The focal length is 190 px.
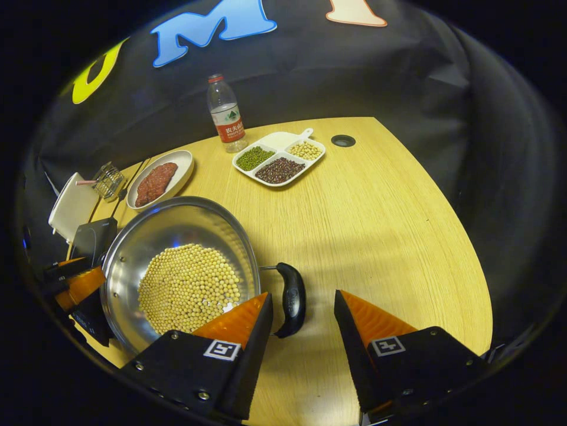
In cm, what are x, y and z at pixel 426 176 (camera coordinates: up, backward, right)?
(8.3, -28.1, 27.0)

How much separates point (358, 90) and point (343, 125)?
0.14 meters

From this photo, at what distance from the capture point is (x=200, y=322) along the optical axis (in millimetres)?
192

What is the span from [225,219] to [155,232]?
15.3 centimetres

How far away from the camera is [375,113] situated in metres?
0.44

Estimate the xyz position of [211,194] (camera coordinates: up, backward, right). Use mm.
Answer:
(40, -347, -139)

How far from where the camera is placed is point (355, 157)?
34.1 cm

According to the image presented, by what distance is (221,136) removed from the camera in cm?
39.3

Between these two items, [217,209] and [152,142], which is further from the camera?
[152,142]

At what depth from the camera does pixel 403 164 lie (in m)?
0.31

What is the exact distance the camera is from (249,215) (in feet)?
0.97

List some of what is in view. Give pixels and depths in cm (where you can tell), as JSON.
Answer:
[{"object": "table", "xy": [380, 225], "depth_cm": 23.9}, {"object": "steel pot", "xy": [167, 227], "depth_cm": 26.1}, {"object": "black induction cooktop", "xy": [90, 239]}]

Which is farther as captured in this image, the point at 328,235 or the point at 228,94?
the point at 228,94

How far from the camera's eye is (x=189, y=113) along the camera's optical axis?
44.0 centimetres

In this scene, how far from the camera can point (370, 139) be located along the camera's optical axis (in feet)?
1.23

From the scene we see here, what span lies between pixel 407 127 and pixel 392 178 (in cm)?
32.9

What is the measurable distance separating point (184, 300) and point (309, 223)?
0.22 metres

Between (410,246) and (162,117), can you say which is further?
(162,117)
